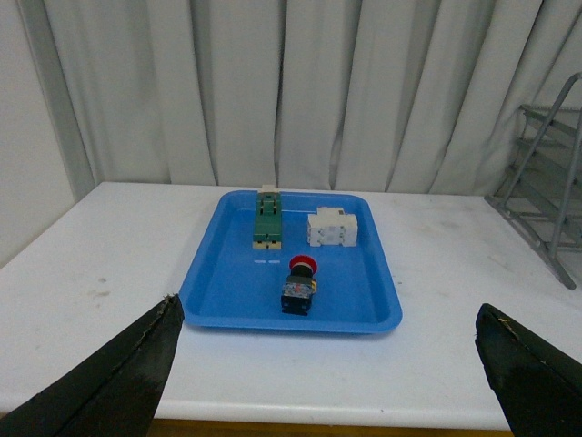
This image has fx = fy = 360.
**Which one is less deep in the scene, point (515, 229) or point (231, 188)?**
point (515, 229)

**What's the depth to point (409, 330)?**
~17.3 inches

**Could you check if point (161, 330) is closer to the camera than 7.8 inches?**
yes

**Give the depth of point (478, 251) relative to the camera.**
~23.1 inches

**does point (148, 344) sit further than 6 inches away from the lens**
no

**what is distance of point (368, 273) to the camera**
~20.5 inches

